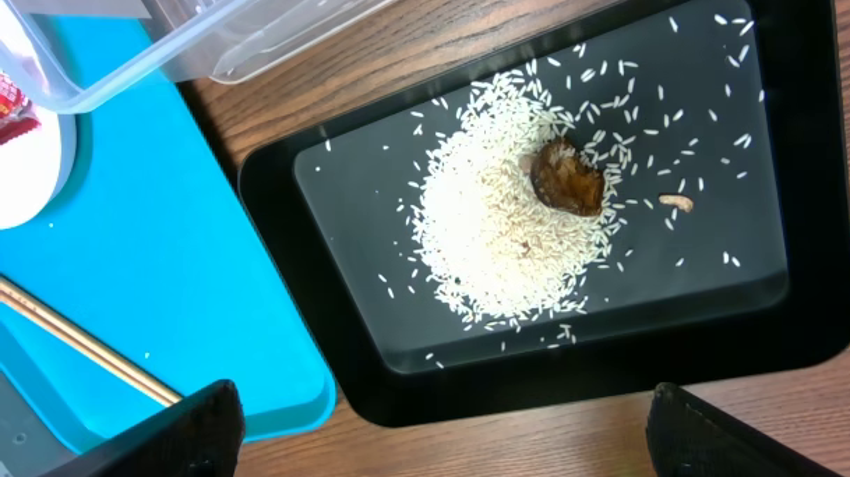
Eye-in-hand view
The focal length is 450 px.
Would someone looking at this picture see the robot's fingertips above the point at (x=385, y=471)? yes
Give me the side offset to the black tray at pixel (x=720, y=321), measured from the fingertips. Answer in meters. 0.156 to the right
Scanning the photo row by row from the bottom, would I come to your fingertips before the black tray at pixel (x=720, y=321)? yes
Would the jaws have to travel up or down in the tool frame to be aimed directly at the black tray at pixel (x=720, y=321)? down
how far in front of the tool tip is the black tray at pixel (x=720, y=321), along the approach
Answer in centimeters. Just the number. 14.1
